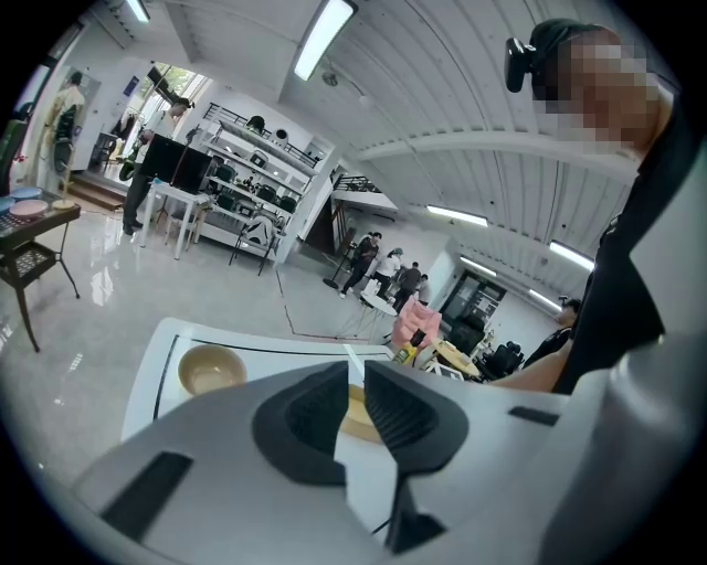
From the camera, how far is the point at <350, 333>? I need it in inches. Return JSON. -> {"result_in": 88.6}
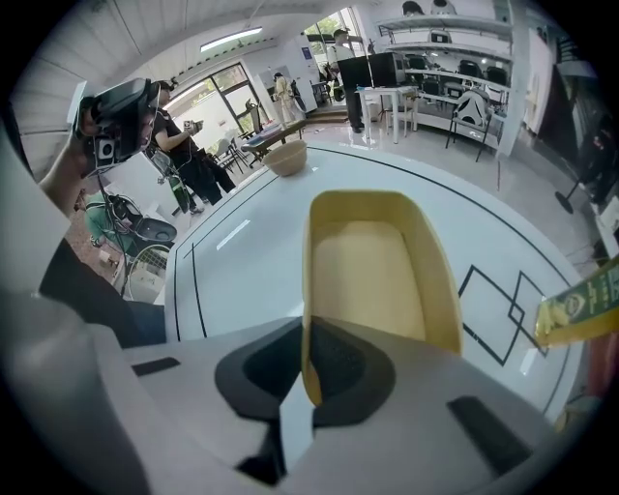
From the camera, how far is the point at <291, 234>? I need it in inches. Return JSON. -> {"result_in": 8.7}
